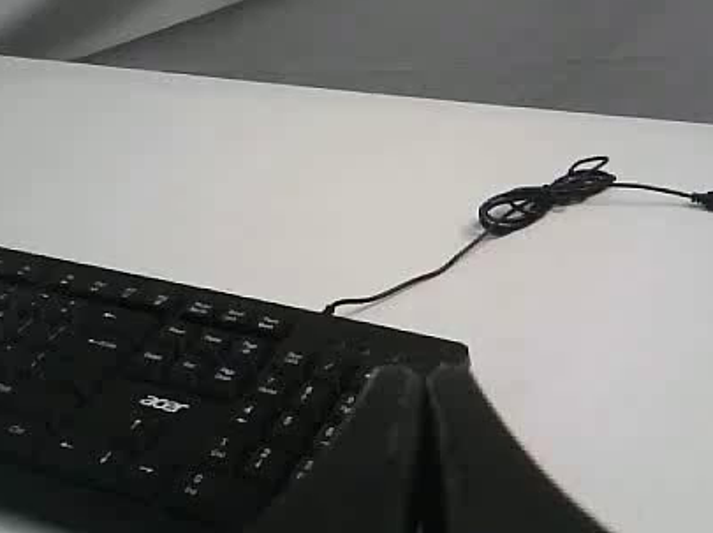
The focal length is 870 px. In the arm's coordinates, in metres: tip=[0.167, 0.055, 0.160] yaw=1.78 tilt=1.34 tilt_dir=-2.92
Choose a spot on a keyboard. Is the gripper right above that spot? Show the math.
Keyboard: at (113, 373)
Spot straight below the gripper: below the picture
Gap right in the picture ≈ -0.140 m
Gap up in the picture ≈ 0.210 m
Picture right, in the arm's axes = (cos(yaw), sin(yaw)) = (cos(1.78), sin(1.78)) = (-0.208, 0.978)
Picture up, in the arm's axes = (-sin(yaw), cos(yaw)) = (-0.978, -0.208)
Move = gap right · picture right + gap up · picture up = -0.140 · (-0.208, 0.978) + 0.210 · (-0.978, -0.208) = (-0.176, -0.181) m
Goal = tip + move = (0.167, 0.055) + (-0.176, -0.181) = (-0.009, -0.126) m
Distance to move = √((-0.176)² + (-0.181)²) = 0.252 m
Lined up (within 0.02 m)? 0.252 ≥ 0.02, so no
